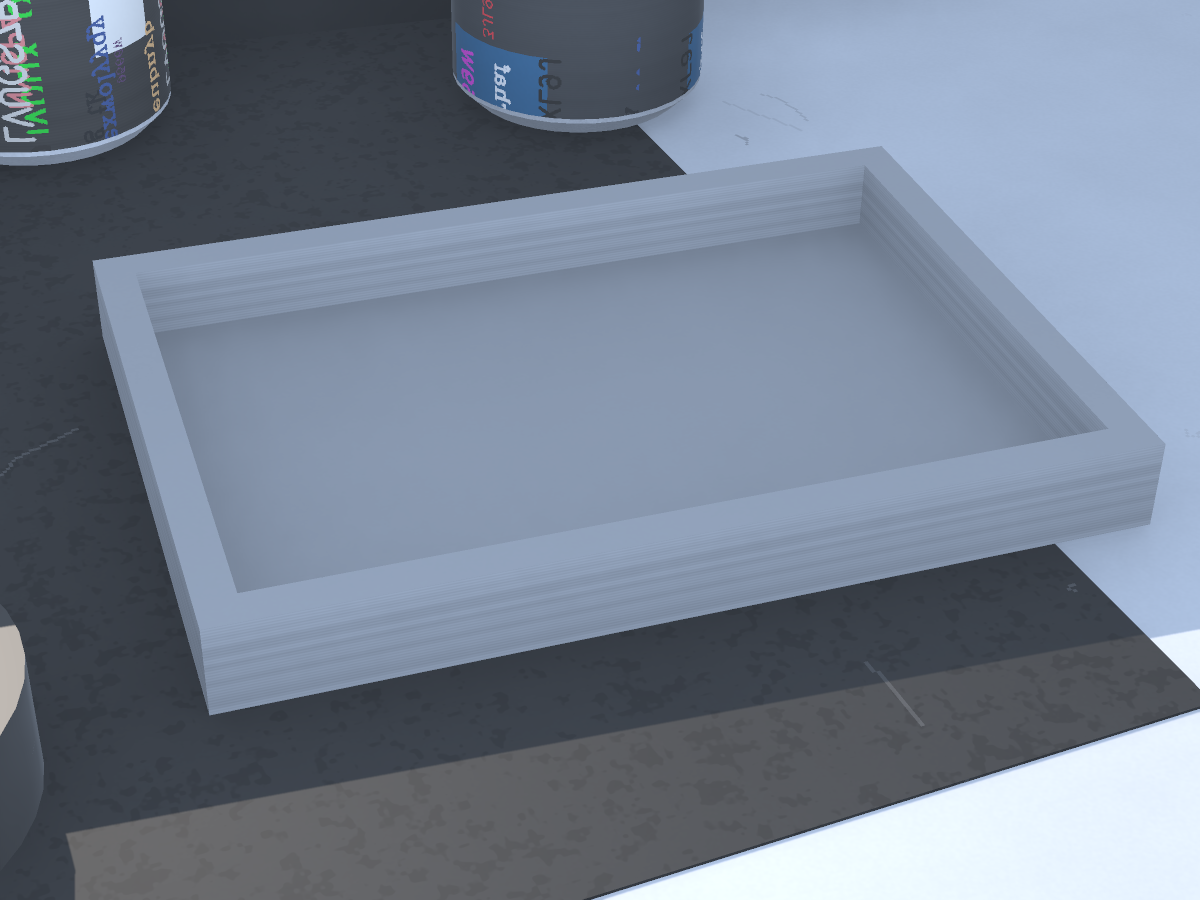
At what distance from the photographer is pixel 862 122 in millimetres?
462

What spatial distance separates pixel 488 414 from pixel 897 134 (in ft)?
0.451

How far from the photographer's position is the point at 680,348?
0.381 metres

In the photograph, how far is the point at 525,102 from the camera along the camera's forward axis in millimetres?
449

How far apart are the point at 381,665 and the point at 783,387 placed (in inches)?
3.76

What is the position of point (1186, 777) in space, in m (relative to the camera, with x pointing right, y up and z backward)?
(0.080, -0.045, -0.299)

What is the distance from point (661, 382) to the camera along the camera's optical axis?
0.372 m

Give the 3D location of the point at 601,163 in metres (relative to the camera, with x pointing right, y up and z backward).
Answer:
(0.000, 0.058, -0.444)

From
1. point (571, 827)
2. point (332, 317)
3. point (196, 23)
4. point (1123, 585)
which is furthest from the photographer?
point (196, 23)

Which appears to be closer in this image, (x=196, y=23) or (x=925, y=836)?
(x=925, y=836)

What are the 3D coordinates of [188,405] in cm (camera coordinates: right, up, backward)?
(-6.8, 0.7, -36.4)

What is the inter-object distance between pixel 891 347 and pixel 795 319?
1.8 centimetres

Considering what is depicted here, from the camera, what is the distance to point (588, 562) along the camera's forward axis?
313mm

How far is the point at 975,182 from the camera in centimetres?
44.0

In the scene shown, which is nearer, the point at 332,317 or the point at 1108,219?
the point at 332,317

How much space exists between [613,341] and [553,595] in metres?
0.079

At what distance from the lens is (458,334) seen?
38.4cm

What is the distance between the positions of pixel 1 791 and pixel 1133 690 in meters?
0.156

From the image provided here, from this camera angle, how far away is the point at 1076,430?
0.350 m

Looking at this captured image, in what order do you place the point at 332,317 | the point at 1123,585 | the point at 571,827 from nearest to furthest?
the point at 571,827
the point at 1123,585
the point at 332,317

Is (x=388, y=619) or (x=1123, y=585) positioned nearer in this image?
(x=388, y=619)

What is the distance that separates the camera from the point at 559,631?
31.8 cm

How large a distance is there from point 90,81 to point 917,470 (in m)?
0.193
